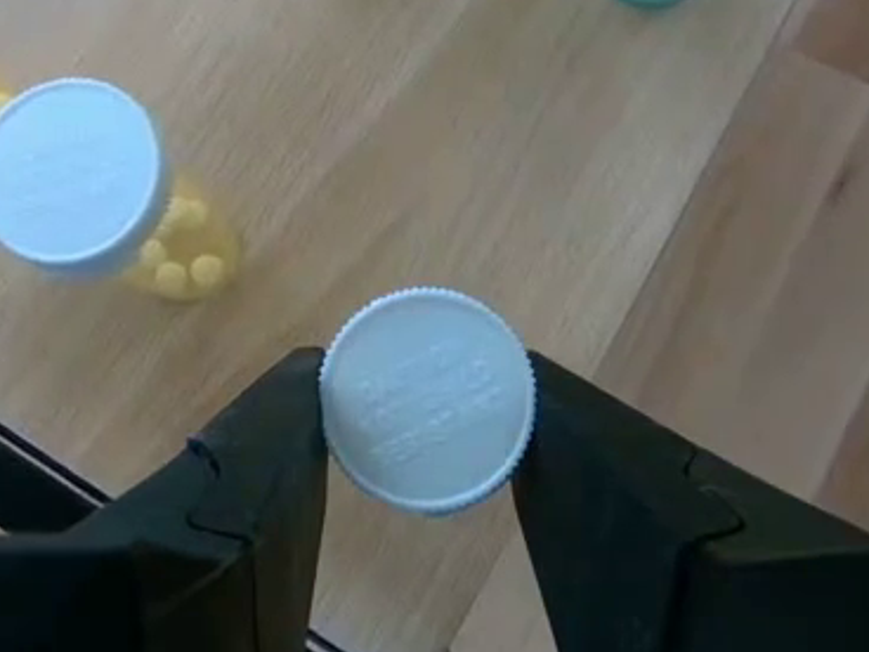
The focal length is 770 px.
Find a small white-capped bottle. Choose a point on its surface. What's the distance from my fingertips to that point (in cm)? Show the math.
Where the fingertips would meet: at (430, 388), depth ≈ 11.0 cm
Small white-capped bottle: at (423, 398), depth ≈ 9.1 cm
Ahead = object depth - fingertip depth = 9.1 - 11.0 = -1.9 cm
Right of the fingertips ≈ -0.2 cm
Down from the fingertips ≈ -0.2 cm
Distance = √(ahead² + right² + down²) = √((-1.9)² + (-0.2)² + (-0.2)²) = 1.9 cm
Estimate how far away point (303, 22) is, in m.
0.17
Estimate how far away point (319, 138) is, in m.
0.16
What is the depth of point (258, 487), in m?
0.07
